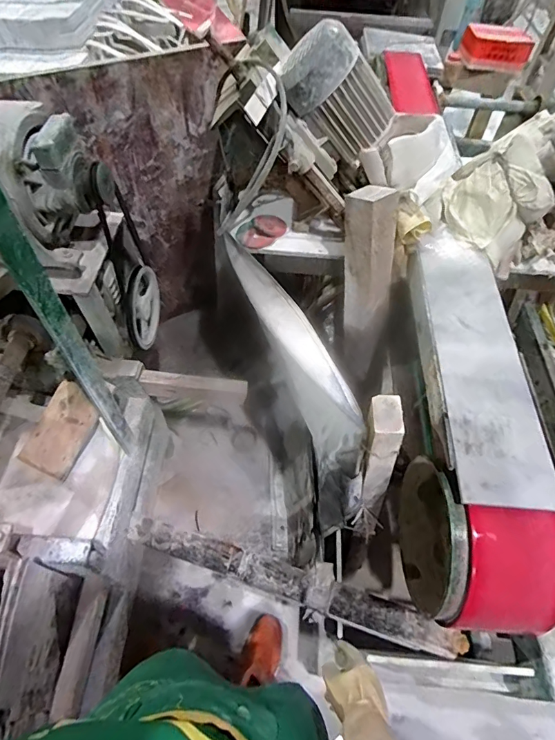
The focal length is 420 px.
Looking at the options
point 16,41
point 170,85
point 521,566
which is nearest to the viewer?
point 521,566

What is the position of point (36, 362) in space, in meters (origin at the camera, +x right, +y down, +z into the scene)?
(-0.567, -0.017, 0.978)

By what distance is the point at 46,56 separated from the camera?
1.276 meters

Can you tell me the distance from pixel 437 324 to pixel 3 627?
0.881 metres

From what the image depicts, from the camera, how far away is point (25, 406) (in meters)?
1.040

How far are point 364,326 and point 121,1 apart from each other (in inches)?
57.49

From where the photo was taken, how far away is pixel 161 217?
1328 mm

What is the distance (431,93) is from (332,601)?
1826 mm

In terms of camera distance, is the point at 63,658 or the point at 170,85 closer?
the point at 63,658

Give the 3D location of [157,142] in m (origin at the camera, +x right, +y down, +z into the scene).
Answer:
(-0.324, -0.612, 1.117)

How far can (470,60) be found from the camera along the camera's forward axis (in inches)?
71.20

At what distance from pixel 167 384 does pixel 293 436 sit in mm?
480

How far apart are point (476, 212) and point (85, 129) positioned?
3.094ft

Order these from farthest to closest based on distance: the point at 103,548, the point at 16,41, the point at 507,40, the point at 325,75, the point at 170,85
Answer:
the point at 507,40 > the point at 16,41 > the point at 170,85 > the point at 103,548 > the point at 325,75

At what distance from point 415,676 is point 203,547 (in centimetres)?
51.4

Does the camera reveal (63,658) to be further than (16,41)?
No

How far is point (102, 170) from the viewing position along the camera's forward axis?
0.766 m

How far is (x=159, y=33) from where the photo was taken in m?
1.576

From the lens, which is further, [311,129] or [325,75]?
[311,129]

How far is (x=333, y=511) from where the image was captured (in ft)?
3.417

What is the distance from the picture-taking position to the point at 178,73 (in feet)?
3.268

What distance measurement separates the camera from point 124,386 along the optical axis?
1.049 meters

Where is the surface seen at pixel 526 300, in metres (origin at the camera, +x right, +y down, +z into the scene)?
(0.980, -0.273, 1.634)
